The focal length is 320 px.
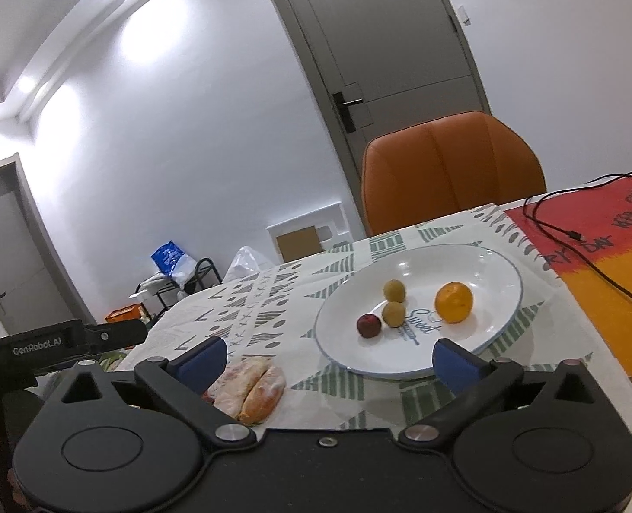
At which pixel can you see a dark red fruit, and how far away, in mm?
(368, 325), 314 mm

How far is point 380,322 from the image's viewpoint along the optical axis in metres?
0.316

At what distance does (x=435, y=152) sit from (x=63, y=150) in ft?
8.603

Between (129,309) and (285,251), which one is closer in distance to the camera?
(285,251)

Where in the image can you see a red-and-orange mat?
(613,254)

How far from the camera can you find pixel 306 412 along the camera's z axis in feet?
0.852

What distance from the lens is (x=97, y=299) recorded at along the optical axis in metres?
2.380

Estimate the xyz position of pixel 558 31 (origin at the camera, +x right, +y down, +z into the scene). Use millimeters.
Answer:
(713, -684, 571)

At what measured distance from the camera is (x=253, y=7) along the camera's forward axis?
1.378 meters

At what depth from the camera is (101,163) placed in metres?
1.868

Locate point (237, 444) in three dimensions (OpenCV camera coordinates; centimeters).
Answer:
(-1.5, 3.6, 5.2)

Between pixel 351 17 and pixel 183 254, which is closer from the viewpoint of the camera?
pixel 351 17

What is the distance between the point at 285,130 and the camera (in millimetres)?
1651

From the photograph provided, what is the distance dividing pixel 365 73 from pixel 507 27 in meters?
0.787

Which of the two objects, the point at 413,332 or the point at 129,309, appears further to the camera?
the point at 129,309

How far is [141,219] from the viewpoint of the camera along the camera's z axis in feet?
6.562

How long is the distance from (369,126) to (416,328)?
149.0cm

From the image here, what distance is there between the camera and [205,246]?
2.008 m

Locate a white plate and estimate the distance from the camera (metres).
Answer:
[483,263], 0.308 metres

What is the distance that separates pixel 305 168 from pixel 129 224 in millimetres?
1344
